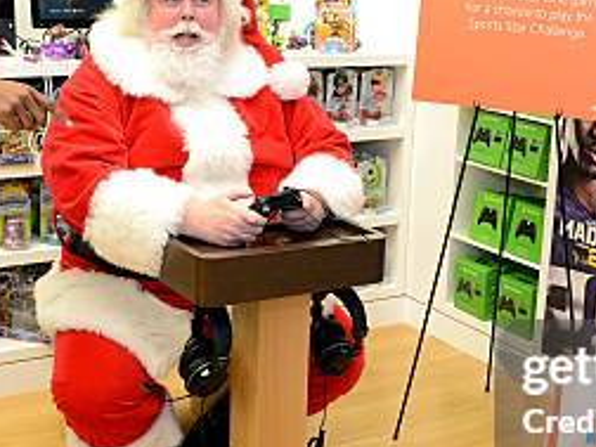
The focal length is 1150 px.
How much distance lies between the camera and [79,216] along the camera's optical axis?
2597mm

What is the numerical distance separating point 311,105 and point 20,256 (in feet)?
3.79

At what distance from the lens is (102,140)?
2618 millimetres

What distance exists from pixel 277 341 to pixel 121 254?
0.39 metres

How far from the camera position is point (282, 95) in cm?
286

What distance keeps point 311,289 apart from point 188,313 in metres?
0.38

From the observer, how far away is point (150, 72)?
105 inches

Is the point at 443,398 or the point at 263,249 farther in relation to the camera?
the point at 443,398

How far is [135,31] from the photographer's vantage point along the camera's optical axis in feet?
9.02

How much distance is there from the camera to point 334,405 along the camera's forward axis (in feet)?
11.9

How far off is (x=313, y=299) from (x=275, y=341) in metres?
0.30

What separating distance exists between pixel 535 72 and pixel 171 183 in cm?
109

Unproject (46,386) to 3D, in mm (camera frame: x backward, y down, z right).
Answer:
(-3692, 515, -792)

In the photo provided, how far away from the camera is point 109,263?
107 inches

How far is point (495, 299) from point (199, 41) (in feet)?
5.59

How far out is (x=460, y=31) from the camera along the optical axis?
125 inches

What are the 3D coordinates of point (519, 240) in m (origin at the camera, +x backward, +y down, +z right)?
(-3.83, 0.06, 0.74)

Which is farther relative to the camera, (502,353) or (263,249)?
(502,353)

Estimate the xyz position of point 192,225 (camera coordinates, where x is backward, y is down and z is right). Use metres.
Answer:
(-2.47, 0.00, -0.22)

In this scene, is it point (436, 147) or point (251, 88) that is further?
point (436, 147)

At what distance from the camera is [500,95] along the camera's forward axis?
3.13 meters
